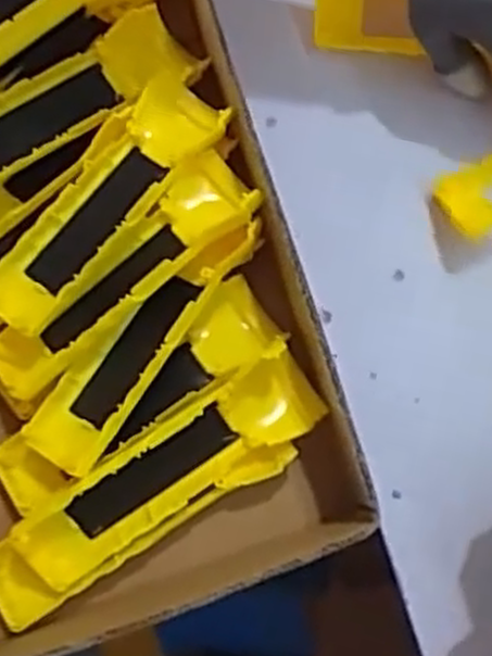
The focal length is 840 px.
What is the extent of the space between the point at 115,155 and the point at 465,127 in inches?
7.74

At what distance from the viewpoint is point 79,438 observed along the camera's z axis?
0.45 metres

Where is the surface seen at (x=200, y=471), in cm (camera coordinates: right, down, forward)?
(-2.3, 7.5, 45.5)

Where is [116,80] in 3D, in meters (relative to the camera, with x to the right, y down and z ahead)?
(-0.078, -0.149, 0.506)

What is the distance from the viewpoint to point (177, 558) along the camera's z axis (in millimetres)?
467

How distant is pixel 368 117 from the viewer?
47.0 cm

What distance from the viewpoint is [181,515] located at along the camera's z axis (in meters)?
0.45

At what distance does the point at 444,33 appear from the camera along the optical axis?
0.41m

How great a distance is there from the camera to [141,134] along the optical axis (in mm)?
475

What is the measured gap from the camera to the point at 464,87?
1.479 ft

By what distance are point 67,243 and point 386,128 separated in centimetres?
19.0

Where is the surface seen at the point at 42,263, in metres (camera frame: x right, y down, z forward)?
(-0.111, -0.036, 0.474)

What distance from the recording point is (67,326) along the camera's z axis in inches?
18.83

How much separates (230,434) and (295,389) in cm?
4.2

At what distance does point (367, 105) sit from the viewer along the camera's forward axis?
46.9cm

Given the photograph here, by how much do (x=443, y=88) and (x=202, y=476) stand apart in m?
0.25

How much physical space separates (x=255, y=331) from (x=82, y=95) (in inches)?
6.96

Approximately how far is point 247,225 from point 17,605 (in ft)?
0.74
